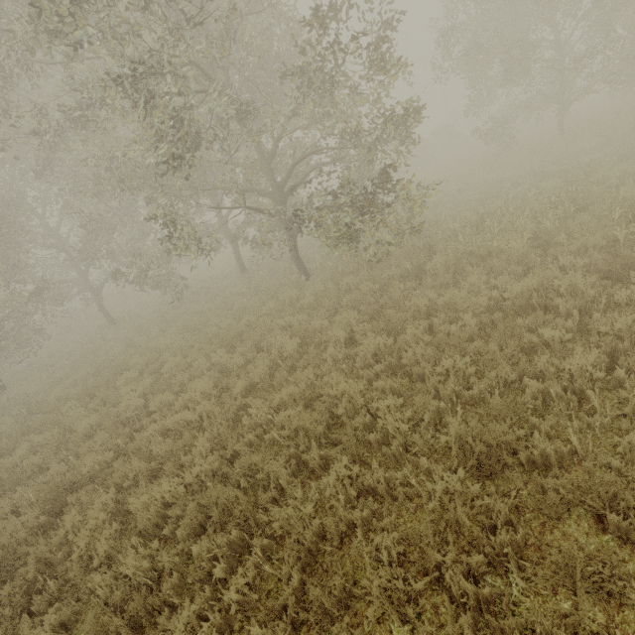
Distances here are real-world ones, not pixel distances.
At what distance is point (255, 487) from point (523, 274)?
6.97 m

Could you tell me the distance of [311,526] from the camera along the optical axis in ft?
12.0

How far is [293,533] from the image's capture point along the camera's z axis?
11.7 feet

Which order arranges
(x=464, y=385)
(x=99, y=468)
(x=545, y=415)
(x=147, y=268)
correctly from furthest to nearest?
1. (x=147, y=268)
2. (x=99, y=468)
3. (x=464, y=385)
4. (x=545, y=415)

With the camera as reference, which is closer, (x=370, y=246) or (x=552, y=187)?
(x=370, y=246)

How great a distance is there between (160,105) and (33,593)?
8299 mm

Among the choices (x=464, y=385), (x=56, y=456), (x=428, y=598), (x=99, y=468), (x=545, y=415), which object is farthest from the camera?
(x=56, y=456)

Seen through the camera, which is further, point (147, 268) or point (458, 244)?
point (147, 268)

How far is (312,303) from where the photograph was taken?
996cm

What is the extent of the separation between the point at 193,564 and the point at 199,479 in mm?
1158

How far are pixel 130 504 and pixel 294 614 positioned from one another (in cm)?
365

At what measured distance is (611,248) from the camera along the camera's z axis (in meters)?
6.38

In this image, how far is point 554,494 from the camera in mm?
3248

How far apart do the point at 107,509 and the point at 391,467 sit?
470 centimetres

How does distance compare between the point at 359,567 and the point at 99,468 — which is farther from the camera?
the point at 99,468

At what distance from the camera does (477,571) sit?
112 inches

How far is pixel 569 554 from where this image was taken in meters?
2.48

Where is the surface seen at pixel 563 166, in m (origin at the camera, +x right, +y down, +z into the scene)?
(9.36, -5.77, 12.10)

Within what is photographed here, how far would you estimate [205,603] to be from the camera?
137 inches

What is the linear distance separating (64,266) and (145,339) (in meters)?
13.2

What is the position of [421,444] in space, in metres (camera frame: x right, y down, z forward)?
(1.36, 1.67, 4.17)

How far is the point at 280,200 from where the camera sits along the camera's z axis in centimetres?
1129

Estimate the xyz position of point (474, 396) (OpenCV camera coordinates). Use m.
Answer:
(2.29, 1.15, 4.61)
